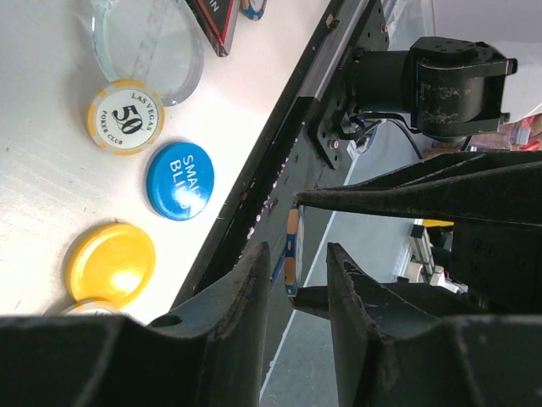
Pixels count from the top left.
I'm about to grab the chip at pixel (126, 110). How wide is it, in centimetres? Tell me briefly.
3.8 centimetres or so.
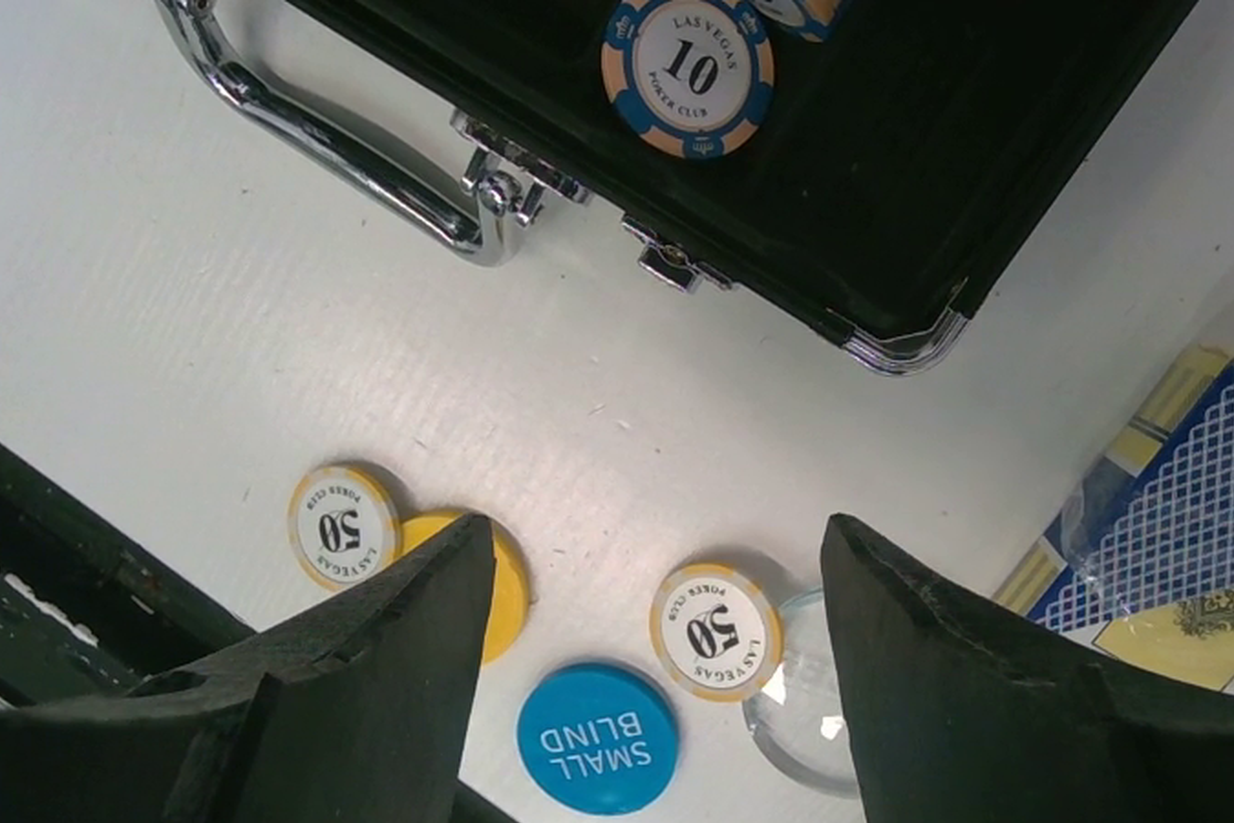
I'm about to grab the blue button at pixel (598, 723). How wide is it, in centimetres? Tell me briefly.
5.0 centimetres or so.
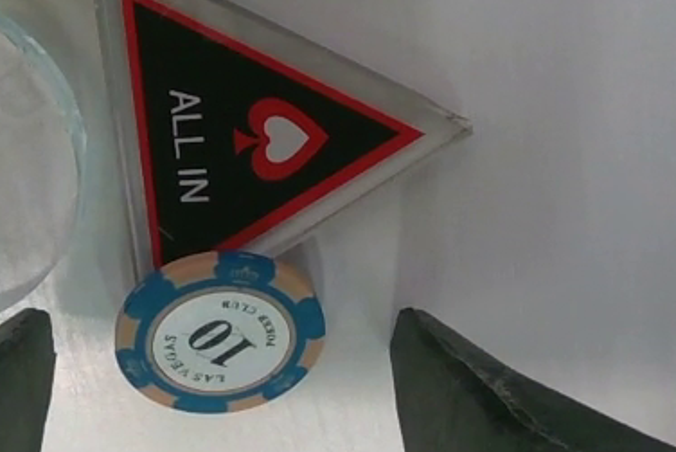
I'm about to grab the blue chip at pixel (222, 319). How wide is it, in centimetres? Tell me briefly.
3.8 centimetres or so.
